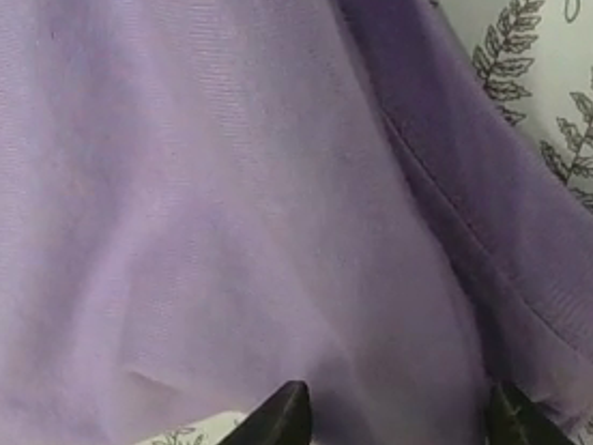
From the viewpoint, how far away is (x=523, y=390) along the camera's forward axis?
0.146 m

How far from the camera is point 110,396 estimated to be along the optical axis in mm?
180

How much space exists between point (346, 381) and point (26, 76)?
7.7 cm

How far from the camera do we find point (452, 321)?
138 mm

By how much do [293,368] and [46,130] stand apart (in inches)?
2.43

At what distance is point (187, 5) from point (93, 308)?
7.4cm

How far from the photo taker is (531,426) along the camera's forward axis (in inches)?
4.47

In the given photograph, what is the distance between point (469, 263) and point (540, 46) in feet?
0.127

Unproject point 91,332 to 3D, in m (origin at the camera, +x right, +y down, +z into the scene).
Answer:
(-0.041, 0.023, 0.177)

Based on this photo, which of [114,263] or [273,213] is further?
[114,263]

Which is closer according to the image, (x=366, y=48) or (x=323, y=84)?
(x=323, y=84)

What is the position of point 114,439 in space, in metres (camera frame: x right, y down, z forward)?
(-0.040, 0.048, 0.191)

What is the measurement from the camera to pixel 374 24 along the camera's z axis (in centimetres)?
14.6

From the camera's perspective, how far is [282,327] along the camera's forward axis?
14.8cm

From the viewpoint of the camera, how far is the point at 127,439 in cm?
19.0

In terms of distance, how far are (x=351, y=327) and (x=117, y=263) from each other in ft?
0.184

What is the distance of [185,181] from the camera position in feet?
0.508

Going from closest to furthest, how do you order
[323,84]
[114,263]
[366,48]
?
[323,84]
[366,48]
[114,263]

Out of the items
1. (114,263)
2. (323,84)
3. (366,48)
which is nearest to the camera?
(323,84)

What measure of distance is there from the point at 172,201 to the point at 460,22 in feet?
0.198

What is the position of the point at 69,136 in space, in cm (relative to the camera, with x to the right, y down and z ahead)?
(-4.0, -1.5, 15.9)

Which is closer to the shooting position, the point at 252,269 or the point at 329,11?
the point at 329,11

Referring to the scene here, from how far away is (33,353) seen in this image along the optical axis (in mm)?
185
